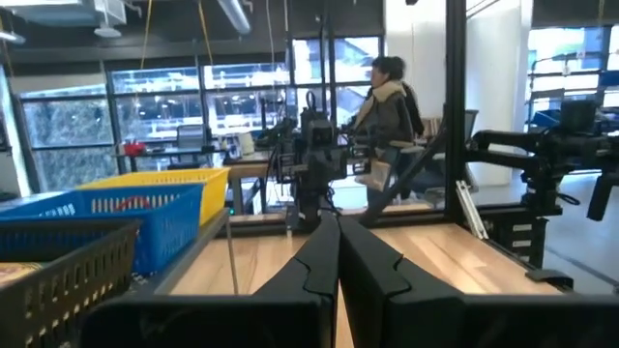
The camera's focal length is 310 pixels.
Query: Tell me the distance from the viewpoint to pixel <219, 215>.
Result: 0.42 m.
Query: i need the depth for pixel <373, 218>
Result: 0.79 m.
Query: Compute the depth of pixel <548, 26> in camera coordinates.
Result: 4.17 m.
Query: Find the distance between pixel <191, 51> and the camera.
Result: 4.52 m.
Query: Please give distance of pixel <548, 26> from pixel <219, 215>.
Result: 5.42 m.
Query: Kindly provide the distance between pixel <191, 51> and pixel <103, 251>.
Result: 4.98 m.
Query: Okay, pixel <103, 251> versus pixel <598, 290>: which one's closer to the camera?
Result: Pixel <103, 251>.
